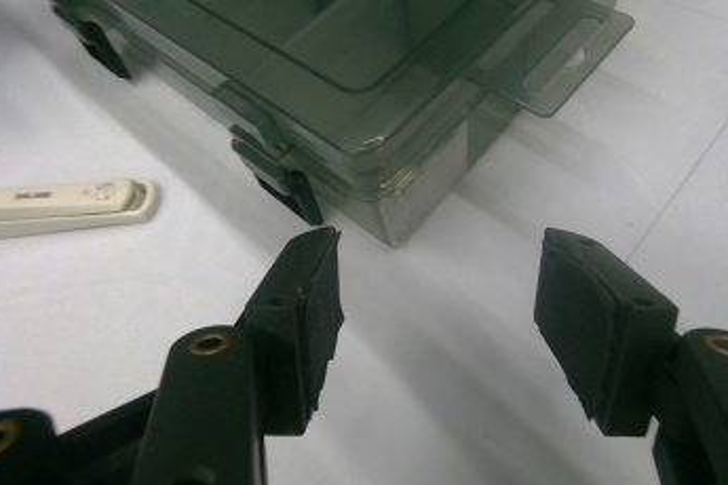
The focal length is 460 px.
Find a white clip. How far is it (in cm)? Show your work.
Location: (3, 214)
Endpoints: (54, 186), (58, 230)
Span in the image = sqrt((58 - 54)^2 + (230 - 186)^2) = 44 px
Physical span ≈ 1.5 cm
Depth = focal length * physical span / span in the image = 460 * 1.5 / 44 = 15.7 cm
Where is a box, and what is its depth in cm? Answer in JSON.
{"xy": [364, 91], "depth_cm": 10.3}
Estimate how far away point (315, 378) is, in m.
0.079
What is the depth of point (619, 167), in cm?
14.2
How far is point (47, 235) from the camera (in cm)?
16.4
